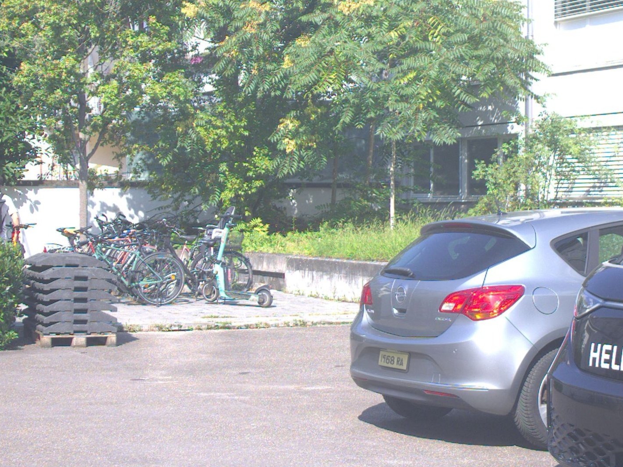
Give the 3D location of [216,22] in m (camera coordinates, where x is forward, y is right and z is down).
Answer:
(24.60, -1.55, -3.43)

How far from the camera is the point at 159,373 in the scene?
46.2 ft

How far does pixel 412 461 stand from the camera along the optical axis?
8.93 metres

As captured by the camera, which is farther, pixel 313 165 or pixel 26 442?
pixel 313 165

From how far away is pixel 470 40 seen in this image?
2285cm

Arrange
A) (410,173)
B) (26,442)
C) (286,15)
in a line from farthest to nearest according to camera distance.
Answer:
(410,173) → (286,15) → (26,442)

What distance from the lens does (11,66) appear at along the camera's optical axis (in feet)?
93.3

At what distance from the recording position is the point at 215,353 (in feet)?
51.1

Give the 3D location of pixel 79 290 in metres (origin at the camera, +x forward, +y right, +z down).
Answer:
(15.82, -2.44, 0.59)

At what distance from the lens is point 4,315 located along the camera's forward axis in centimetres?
1531

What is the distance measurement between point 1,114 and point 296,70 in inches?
278

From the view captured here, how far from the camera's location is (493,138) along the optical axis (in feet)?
93.1

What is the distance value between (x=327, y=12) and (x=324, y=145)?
3294 millimetres

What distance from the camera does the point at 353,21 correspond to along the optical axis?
927 inches

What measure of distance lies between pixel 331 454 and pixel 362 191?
17177 millimetres

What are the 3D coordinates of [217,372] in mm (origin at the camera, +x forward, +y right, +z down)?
(14043, -878, 1289)

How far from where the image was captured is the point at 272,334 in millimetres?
17612

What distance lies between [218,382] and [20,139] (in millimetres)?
15579

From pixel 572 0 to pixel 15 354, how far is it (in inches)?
556

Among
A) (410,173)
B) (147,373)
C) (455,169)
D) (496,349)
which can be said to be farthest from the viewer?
(455,169)

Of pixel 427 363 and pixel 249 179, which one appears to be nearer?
pixel 427 363

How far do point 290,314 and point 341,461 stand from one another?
9.98 m

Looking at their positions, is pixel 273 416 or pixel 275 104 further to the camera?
pixel 275 104
